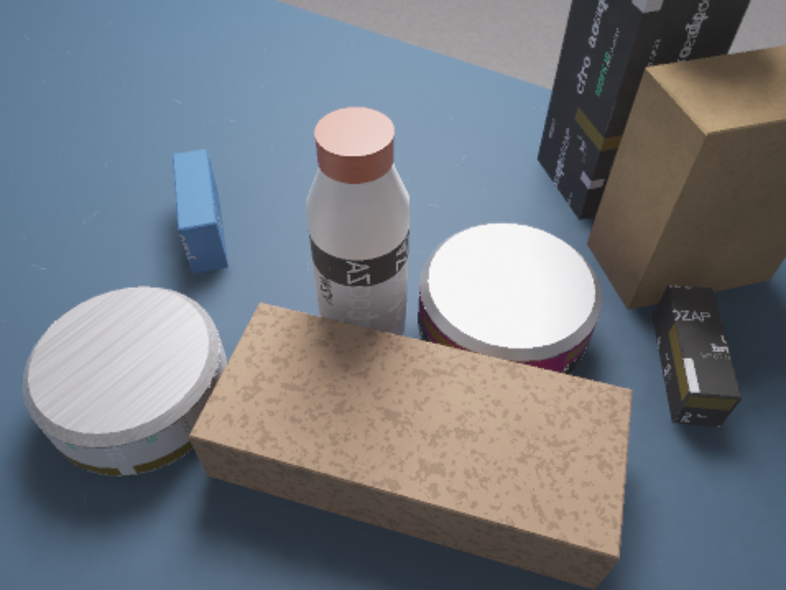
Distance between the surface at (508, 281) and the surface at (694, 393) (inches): 3.6
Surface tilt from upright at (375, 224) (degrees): 21
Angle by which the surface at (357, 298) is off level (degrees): 90
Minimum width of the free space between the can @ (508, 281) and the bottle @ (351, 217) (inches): 0.2
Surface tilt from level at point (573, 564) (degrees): 90
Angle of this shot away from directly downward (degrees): 40
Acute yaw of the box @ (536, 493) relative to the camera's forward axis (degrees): 74
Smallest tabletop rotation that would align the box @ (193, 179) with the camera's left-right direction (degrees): 76
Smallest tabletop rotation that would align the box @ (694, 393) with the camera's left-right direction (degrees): 85
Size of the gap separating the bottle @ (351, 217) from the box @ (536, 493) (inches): 0.3
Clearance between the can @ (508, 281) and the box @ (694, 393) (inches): 1.3
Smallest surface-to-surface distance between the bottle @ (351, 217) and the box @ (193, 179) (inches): 2.4
